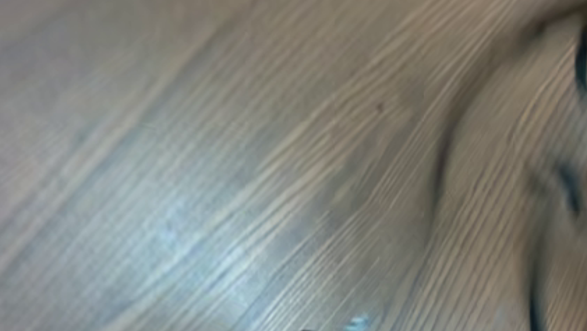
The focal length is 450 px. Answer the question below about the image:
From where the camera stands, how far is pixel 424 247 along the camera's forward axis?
1.351 ft

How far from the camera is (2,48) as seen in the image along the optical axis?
390 millimetres

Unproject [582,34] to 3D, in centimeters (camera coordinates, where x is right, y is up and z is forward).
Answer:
(36.9, 16.8, 55.4)

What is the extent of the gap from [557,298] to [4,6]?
56.6 cm

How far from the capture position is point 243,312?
1.182 feet

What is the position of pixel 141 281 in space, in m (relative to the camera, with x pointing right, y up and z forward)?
(-0.115, -0.089, 0.353)

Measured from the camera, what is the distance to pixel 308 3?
47.1 cm

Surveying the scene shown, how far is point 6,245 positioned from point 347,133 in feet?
0.945

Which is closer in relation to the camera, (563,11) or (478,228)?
(478,228)

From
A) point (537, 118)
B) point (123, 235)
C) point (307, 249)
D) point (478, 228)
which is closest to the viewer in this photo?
point (123, 235)

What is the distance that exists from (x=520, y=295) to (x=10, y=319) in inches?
16.91

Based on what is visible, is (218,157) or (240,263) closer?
(240,263)

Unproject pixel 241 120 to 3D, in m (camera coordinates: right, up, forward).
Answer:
(-0.045, 0.039, 0.413)

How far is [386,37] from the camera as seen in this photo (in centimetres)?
48.0

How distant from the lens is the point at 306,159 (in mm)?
415

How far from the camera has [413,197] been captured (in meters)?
0.426

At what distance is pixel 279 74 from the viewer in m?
0.437

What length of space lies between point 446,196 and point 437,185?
0.58 inches

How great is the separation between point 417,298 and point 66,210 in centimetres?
29.8

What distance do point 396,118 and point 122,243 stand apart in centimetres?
27.4

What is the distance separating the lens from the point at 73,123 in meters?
0.382

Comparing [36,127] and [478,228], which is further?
[478,228]

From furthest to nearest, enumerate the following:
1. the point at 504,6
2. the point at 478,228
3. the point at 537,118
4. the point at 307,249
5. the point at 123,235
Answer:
the point at 504,6, the point at 537,118, the point at 478,228, the point at 307,249, the point at 123,235
